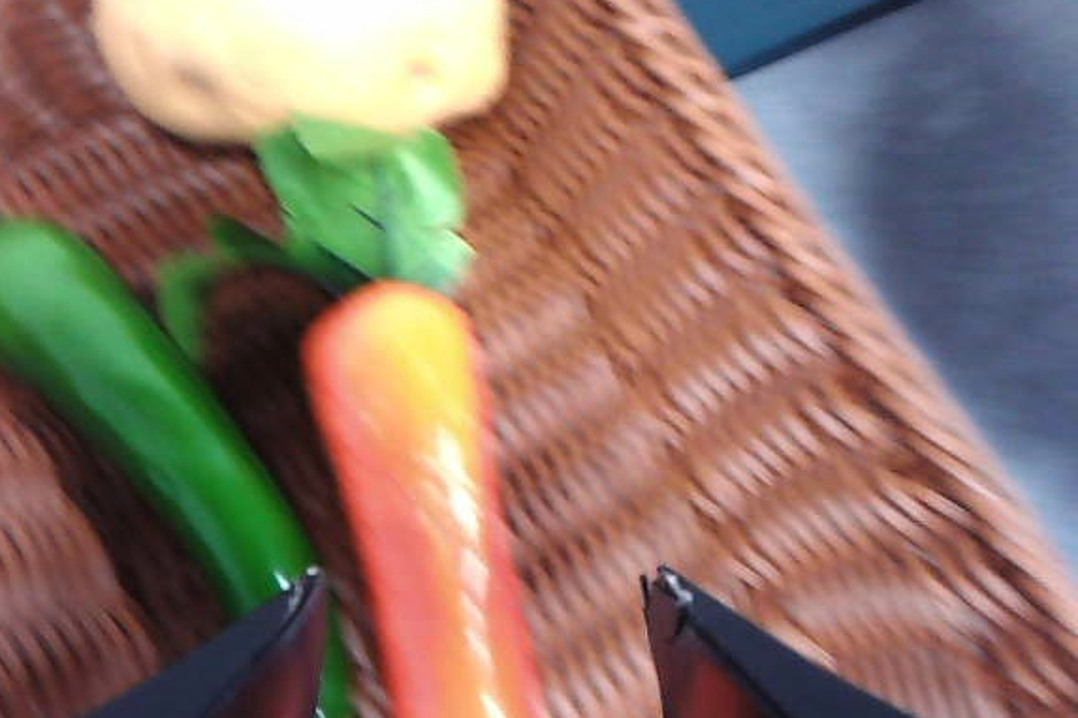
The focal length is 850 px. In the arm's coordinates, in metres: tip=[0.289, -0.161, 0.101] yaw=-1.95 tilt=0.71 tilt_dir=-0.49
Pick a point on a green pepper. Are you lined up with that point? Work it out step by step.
Green pepper: pixel (121, 406)
Where the gripper would land, going straight down: (472, 660)
Offset right in the picture ~ -0.074 m
Offset up in the picture ~ 0.051 m
Picture right, in the arm's axes = (cos(yaw), sin(yaw)) = (cos(-1.95), sin(-1.95)) = (-0.370, -0.929)
Picture up, in the arm's axes = (-sin(yaw), cos(yaw)) = (0.929, -0.370)
Move = offset right * picture right + offset up * picture up = -0.074 * (-0.370, -0.929) + 0.051 * (0.929, -0.370) = (0.075, 0.050) m
Goal = tip + move = (0.289, -0.161) + (0.075, 0.050) = (0.364, -0.111) m
Length of the move = sqrt(0.075**2 + 0.050**2) = 0.090 m
Lined up (within 0.02 m)? 0.090 >= 0.02, so no
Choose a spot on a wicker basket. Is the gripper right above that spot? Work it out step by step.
Wicker basket: pixel (721, 483)
Where the gripper would land, going straight down: (472, 660)
Offset right in the picture ~ 0.063 m
Offset up in the picture ~ 0.044 m
Picture right, in the arm's axes = (cos(yaw), sin(yaw)) = (cos(-1.95), sin(-1.95)) = (-0.370, -0.929)
Picture up, in the arm's axes = (-sin(yaw), cos(yaw)) = (0.929, -0.370)
Move = offset right * picture right + offset up * picture up = 0.063 * (-0.370, -0.929) + 0.044 * (0.929, -0.370) = (0.018, -0.075) m
Goal = tip + move = (0.289, -0.161) + (0.018, -0.075) = (0.307, -0.236) m
Length of the move = sqrt(0.018**2 + (-0.075)**2) = 0.077 m
Lined up (within 0.02 m)? 0.077 >= 0.02, so no
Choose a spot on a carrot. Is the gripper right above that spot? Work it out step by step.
Carrot: pixel (429, 559)
Where the gripper would land, going straight down: (472, 660)
Offset right in the picture ~ -0.009 m
Offset up in the picture ~ 0.019 m
Picture right, in the arm's axes = (cos(yaw), sin(yaw)) = (cos(-1.95), sin(-1.95)) = (-0.370, -0.929)
Picture up, in the arm's axes = (-sin(yaw), cos(yaw)) = (0.929, -0.370)
Move = offset right * picture right + offset up * picture up = -0.009 * (-0.370, -0.929) + 0.019 * (0.929, -0.370) = (0.021, 0.001) m
Goal = tip + move = (0.289, -0.161) + (0.021, 0.001) = (0.310, -0.160) m
Length of the move = sqrt(0.021**2 + 0.001**2) = 0.021 m
Lined up (within 0.02 m)? 0.021 >= 0.02, so no
